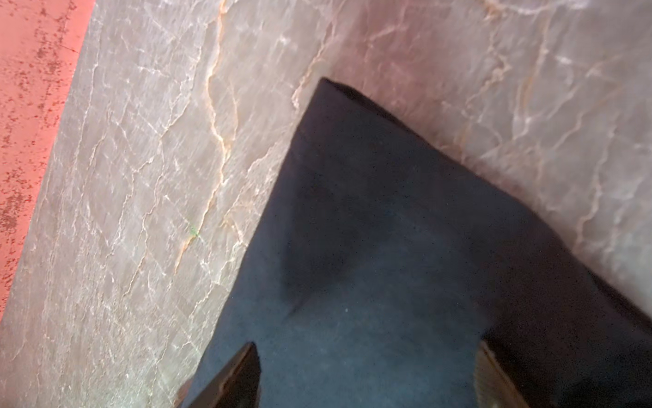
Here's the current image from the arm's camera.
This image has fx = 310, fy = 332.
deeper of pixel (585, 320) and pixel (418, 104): pixel (418, 104)
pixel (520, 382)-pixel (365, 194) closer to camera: pixel (520, 382)
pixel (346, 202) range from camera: 118 mm
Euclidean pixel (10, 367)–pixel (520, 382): 547 mm
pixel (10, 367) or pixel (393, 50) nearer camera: pixel (393, 50)
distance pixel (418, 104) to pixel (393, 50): 21 mm
